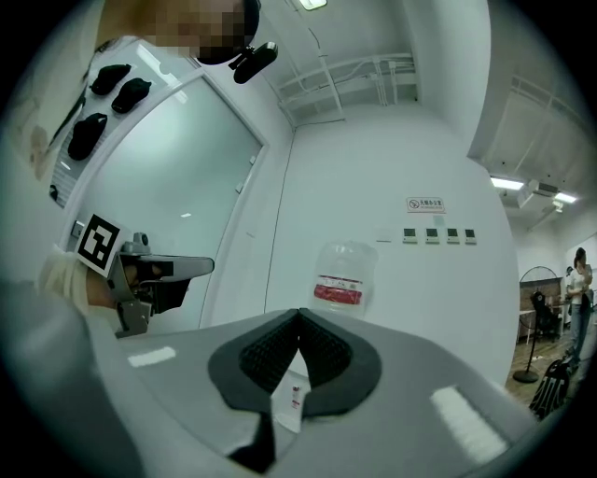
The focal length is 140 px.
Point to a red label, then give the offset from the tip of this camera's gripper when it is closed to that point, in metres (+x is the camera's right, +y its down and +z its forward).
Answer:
(338,292), offset (0.176, 0.181, 0.459)

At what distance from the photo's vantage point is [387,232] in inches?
31.57

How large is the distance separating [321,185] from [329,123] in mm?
1142

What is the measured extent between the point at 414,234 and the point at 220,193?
1407 millimetres

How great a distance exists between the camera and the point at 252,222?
4.064 feet

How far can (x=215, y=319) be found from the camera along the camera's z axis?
0.89 metres

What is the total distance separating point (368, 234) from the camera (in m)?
0.85

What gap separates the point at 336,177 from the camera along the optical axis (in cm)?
113.8

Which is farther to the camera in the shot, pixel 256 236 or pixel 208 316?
pixel 256 236

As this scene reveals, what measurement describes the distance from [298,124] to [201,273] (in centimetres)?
247.8

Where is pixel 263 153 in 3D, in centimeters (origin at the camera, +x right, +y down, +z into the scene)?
(-37.2, -89.9, 134.6)

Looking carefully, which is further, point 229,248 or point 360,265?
point 229,248

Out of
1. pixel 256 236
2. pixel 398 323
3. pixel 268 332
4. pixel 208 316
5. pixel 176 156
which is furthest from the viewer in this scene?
pixel 256 236

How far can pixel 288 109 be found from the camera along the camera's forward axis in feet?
5.45

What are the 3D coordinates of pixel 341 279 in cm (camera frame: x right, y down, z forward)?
(18.8, 18.1, 58.0)

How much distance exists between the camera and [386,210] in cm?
85.3

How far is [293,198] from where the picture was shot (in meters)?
1.25

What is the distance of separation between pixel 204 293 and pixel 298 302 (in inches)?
27.33
